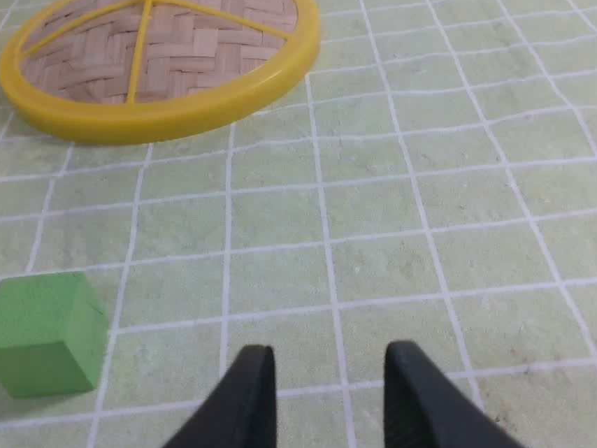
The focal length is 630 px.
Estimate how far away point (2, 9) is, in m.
0.548
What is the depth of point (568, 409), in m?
0.230
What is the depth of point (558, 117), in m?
0.356
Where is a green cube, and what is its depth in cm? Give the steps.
Location: (42, 334)
Opposite edges: (36, 275), (47, 396)
Apparent size = sqrt((47 - 36)**2 + (396 - 275)**2) = 121 px
True size ~ 4.9 cm
Depth = focal length * true size / apparent size = 630 * 4.9 / 121 = 25.5 cm
